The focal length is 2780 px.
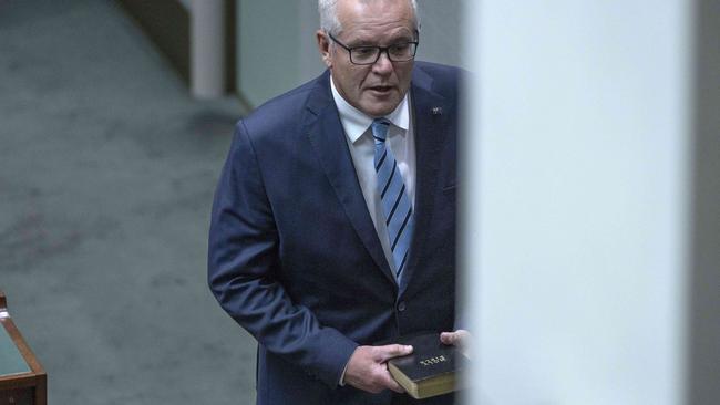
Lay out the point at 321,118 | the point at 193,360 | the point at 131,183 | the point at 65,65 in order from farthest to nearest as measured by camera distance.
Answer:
1. the point at 65,65
2. the point at 131,183
3. the point at 193,360
4. the point at 321,118

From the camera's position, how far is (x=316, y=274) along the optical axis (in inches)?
207

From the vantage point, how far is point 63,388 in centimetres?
968

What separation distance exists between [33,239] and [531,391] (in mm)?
9985

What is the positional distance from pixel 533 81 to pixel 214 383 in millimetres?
8279

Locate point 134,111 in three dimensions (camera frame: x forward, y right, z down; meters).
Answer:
(14.19, -1.15, -0.47)

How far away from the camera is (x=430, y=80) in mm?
5362

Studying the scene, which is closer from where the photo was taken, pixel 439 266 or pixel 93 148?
pixel 439 266

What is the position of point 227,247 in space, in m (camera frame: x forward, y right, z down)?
(5.26, -0.25, 0.08)

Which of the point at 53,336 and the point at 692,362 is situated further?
the point at 53,336

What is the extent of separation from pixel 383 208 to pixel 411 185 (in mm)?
73

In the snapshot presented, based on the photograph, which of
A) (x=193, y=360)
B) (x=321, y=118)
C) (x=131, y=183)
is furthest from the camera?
(x=131, y=183)

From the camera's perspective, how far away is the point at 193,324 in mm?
10539

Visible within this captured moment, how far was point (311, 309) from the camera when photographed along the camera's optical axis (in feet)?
17.5

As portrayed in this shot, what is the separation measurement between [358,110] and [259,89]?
28.1 ft

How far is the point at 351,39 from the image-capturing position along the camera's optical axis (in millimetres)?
4921

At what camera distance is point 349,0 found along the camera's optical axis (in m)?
4.89

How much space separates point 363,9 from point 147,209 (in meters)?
7.35

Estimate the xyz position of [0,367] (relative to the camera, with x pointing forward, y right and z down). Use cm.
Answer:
(626, -81, 37)

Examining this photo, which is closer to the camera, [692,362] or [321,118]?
[692,362]

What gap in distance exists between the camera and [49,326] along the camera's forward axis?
1042cm

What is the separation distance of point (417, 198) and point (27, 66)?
10208 mm

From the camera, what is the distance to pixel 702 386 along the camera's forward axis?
149 centimetres
